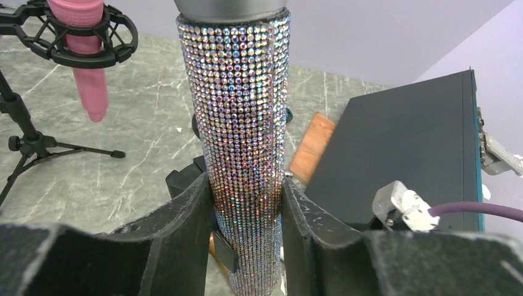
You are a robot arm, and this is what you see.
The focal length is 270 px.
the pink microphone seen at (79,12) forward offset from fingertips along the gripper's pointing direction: 15.8 cm
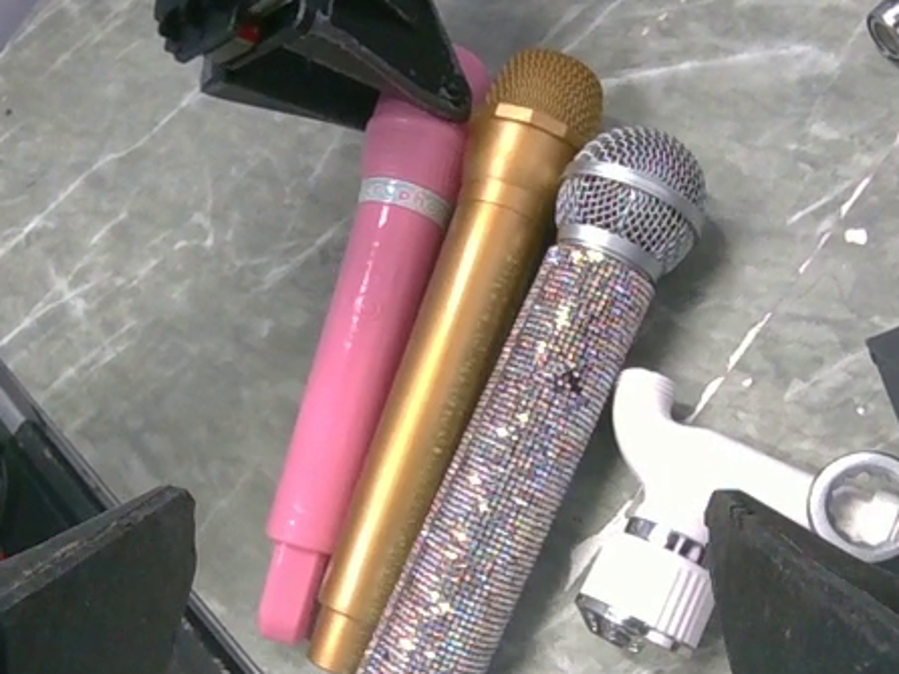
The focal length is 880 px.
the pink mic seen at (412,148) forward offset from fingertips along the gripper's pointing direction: 20.3 cm
